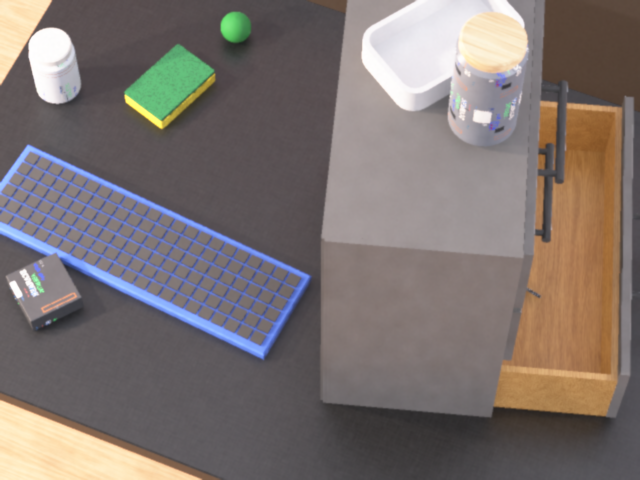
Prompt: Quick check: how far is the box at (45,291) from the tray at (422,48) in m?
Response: 0.61 meters

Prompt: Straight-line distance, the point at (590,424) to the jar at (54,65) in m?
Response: 0.85 meters

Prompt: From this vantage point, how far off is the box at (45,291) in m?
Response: 2.33 meters

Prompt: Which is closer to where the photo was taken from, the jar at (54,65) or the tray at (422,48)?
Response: the tray

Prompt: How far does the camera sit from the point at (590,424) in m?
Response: 2.27 meters

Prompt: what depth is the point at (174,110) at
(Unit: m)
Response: 2.48 meters

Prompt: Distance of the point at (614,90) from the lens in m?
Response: 2.91 meters

